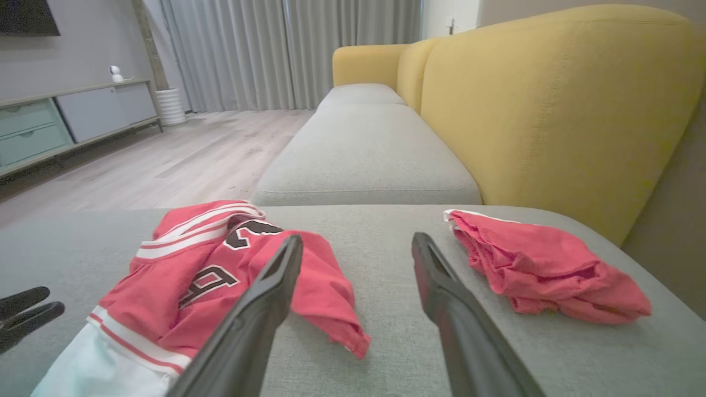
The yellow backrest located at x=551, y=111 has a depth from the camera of 47.0 centimetres.
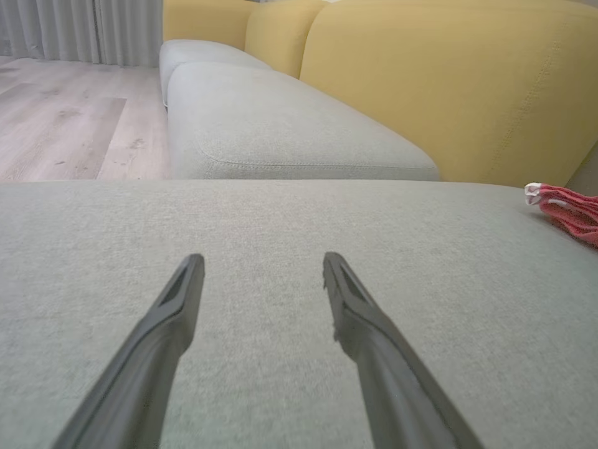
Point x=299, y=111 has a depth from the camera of 73.1 centimetres.
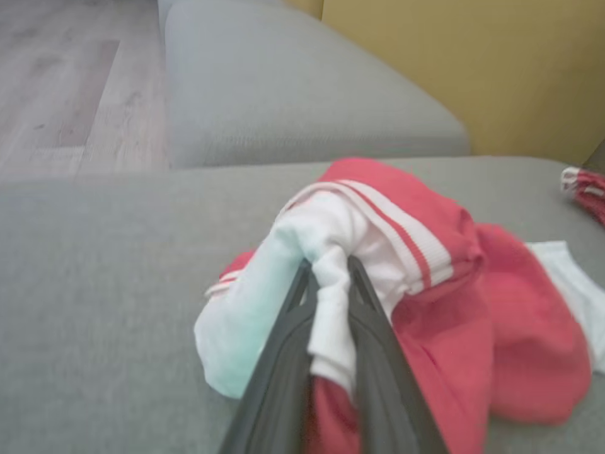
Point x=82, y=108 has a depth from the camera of 115.9 centimetres.
